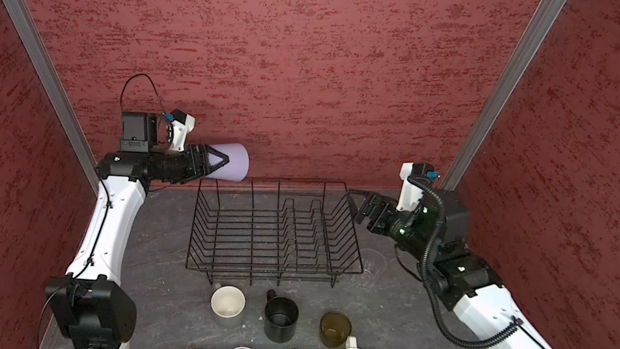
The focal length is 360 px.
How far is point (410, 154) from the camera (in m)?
1.163
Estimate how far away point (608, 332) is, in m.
0.694
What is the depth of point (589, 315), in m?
0.731
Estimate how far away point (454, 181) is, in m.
1.232
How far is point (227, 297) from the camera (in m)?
0.895
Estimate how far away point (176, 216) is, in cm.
116.3
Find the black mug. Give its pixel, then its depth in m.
(281, 313), 0.913 m
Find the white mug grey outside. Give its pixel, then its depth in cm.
(226, 300), 90.9 cm
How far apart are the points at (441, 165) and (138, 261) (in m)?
1.024
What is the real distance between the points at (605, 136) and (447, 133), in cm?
42.8
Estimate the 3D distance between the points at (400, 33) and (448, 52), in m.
0.150
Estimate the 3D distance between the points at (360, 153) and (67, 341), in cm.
98.7
